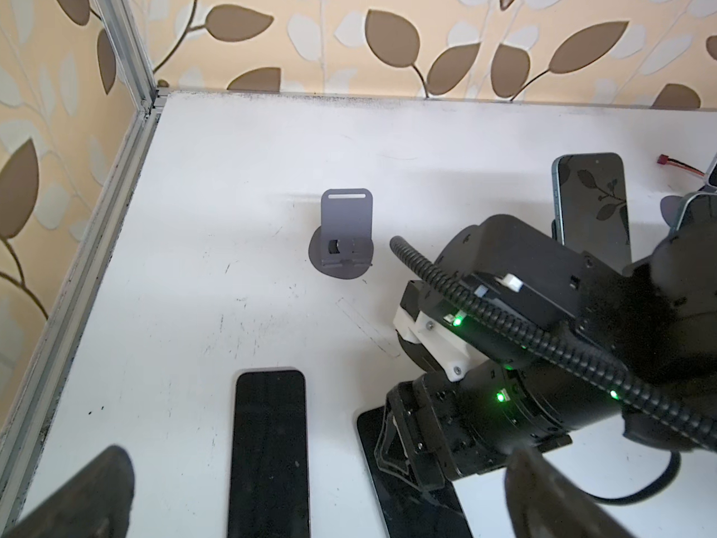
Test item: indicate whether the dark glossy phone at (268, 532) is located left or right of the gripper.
The dark glossy phone at (268, 532)? left.

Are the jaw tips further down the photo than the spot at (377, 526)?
No.

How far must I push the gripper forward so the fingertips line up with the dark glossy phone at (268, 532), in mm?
That'd be 123 millimetres.

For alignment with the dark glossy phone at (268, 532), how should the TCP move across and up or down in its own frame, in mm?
Shift 43 millimetres to the left and 252 millimetres down.

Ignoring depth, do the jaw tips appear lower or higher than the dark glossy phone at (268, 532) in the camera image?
In the camera image, the jaw tips appear higher than the dark glossy phone at (268, 532).

